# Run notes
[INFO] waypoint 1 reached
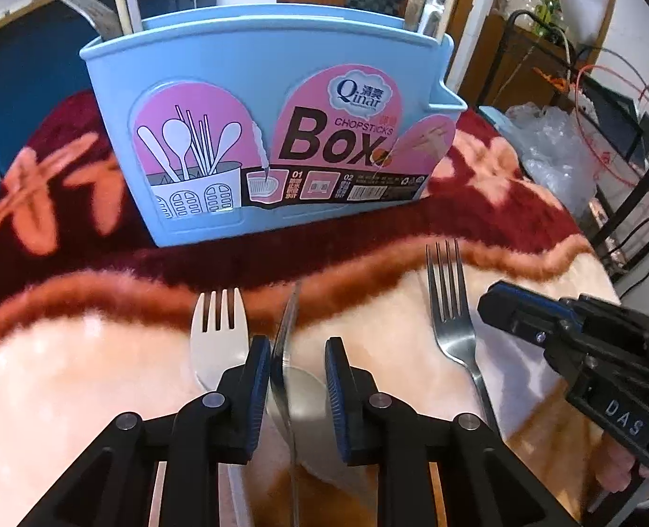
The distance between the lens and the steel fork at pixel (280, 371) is 11.6cm.
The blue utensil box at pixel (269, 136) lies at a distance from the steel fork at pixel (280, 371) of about 9.9cm.
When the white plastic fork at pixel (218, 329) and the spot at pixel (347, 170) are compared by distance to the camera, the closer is the white plastic fork at pixel (218, 329).
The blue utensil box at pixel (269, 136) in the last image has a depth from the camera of 11.2cm.
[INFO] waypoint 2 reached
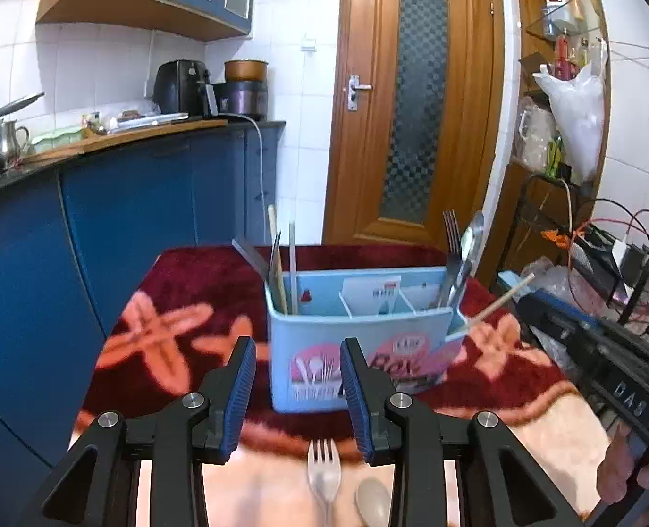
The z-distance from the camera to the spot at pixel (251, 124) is 110.8cm.
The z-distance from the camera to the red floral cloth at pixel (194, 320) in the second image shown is 32.9cm.
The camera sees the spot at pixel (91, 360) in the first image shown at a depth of 10.1cm.
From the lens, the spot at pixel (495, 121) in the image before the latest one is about 46.2cm away.
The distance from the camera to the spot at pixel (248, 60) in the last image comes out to 112.0cm.
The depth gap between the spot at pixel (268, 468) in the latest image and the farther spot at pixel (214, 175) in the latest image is 78.7cm.
